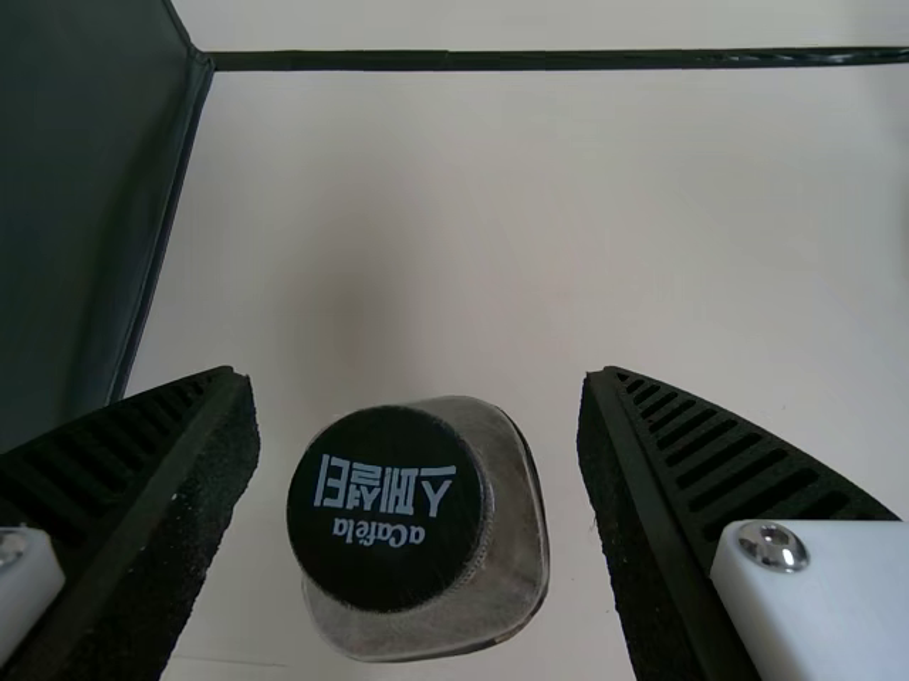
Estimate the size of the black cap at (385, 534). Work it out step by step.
Actual size ≈ 3.6 cm
Endpoints: (385, 407), (385, 610)
Apparent size = 610 − 407 = 203 px
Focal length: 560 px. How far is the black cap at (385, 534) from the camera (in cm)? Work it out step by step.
Depth = focal length × actual size / apparent size = 560 × 3.6 / 203 = 9.9 cm
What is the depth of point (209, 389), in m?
0.11
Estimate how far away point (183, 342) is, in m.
0.29
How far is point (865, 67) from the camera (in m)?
0.33
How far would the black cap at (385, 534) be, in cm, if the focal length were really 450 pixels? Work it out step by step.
Depth = focal length × actual size / apparent size = 450 × 3.6 / 203 = 8.0 cm
